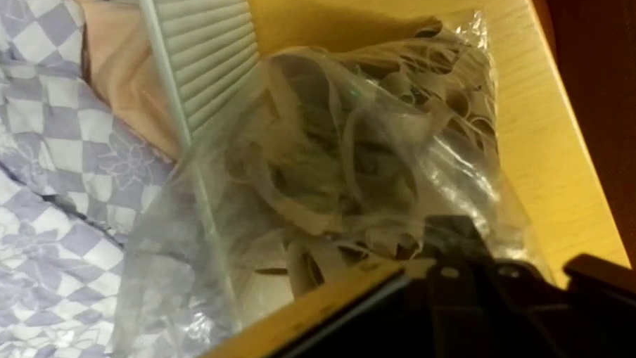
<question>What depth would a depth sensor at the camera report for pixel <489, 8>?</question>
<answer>32 centimeters</answer>
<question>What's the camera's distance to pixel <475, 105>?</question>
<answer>26 centimeters</answer>
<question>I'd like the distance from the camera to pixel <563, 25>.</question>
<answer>58 centimeters</answer>
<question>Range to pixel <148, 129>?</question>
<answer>26 centimeters</answer>
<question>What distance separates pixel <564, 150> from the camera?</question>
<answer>35 centimeters</answer>
